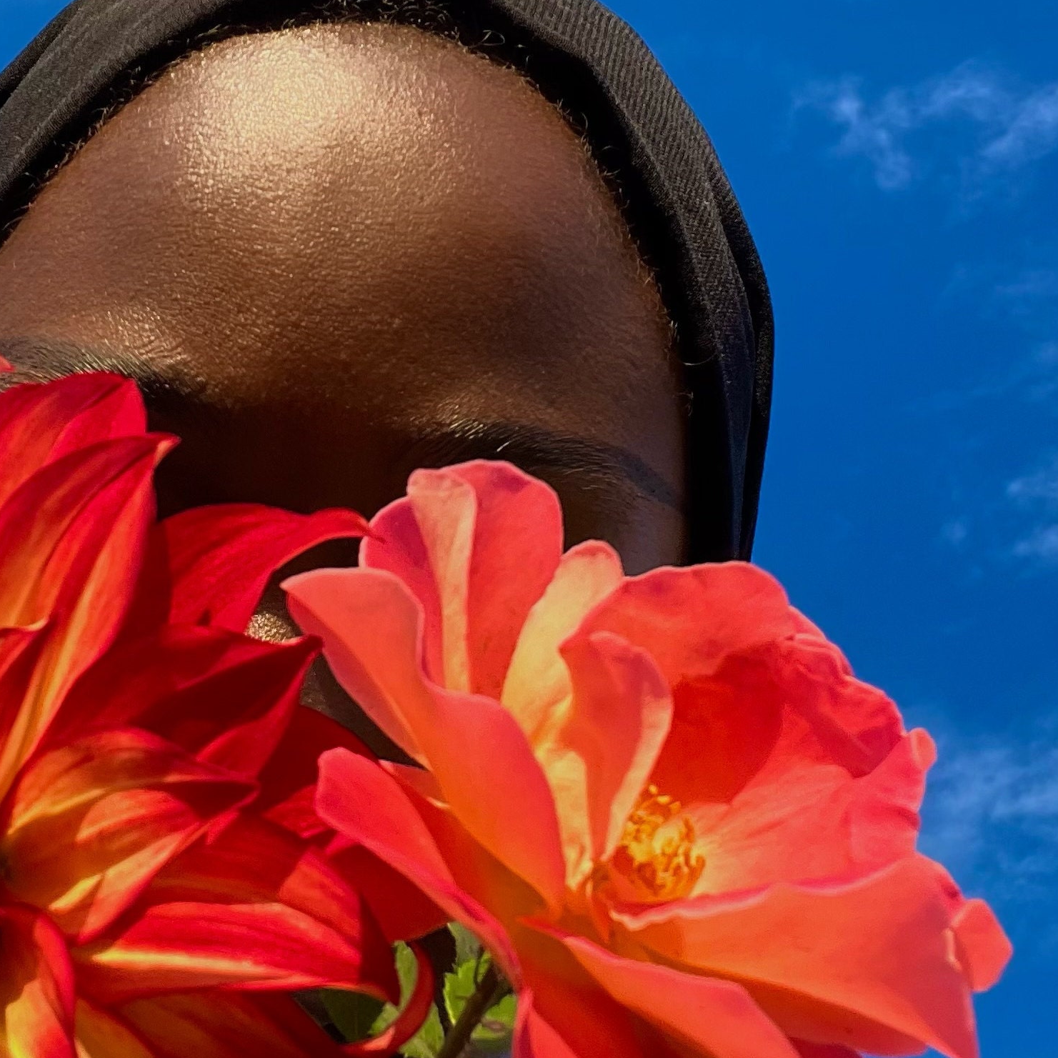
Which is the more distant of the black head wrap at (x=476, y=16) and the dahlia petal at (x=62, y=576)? That would be the black head wrap.
